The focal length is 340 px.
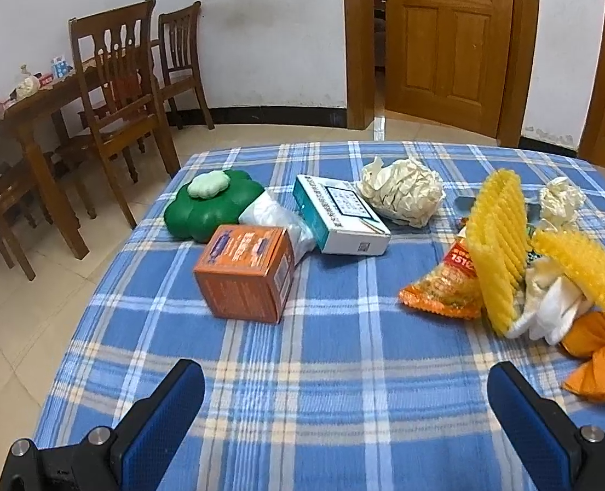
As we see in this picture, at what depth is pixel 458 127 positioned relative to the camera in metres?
1.81

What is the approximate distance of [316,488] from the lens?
0.13 metres

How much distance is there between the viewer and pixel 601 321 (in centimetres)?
13.5

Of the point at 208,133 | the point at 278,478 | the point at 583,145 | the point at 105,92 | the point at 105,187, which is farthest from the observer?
the point at 208,133

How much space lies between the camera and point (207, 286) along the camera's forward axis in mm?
196

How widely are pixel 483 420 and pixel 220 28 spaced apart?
7.370 feet

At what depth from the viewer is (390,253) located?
24.2 centimetres

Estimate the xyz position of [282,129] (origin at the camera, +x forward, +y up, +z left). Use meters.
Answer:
(1.990, 0.713, 0.134)

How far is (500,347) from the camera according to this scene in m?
0.17

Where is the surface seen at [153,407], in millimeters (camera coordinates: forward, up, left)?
(78, -43, 42)

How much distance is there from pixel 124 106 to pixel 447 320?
141.0 cm

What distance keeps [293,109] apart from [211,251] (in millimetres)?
1950

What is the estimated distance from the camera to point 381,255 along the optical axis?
242 millimetres

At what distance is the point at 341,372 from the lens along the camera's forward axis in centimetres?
17.5

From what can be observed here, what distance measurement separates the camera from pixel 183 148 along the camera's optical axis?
1.99 m

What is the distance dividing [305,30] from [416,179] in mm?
1780

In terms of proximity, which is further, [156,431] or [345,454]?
[345,454]

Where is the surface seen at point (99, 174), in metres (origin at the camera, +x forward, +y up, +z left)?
(1.957, 0.491, 1.390)

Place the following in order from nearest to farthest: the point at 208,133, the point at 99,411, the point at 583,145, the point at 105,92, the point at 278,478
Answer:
1. the point at 278,478
2. the point at 99,411
3. the point at 105,92
4. the point at 583,145
5. the point at 208,133

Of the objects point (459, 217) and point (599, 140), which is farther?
point (599, 140)

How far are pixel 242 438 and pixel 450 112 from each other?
2.09 metres

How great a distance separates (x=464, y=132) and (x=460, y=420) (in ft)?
6.57
